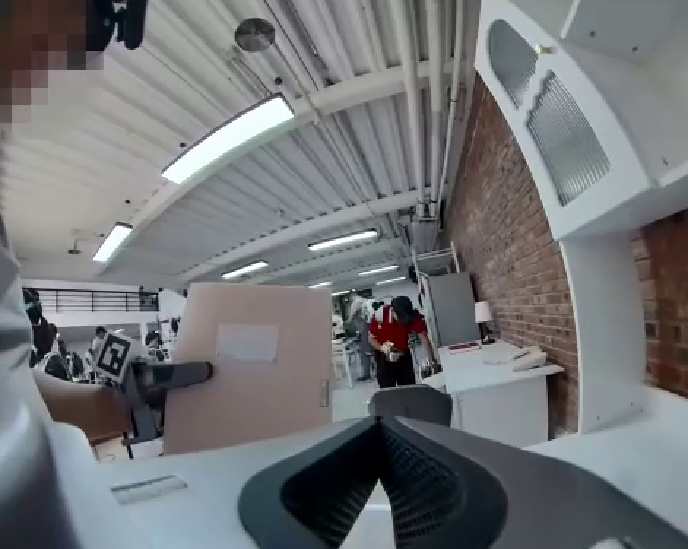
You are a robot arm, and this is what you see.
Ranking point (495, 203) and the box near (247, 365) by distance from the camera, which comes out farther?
point (495, 203)

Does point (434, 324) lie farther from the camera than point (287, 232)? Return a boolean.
false

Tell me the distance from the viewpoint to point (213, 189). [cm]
260.1 cm

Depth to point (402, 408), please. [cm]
91.5 cm

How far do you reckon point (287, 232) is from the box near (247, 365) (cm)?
396.9 cm

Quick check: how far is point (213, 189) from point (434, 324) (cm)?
317.2 cm

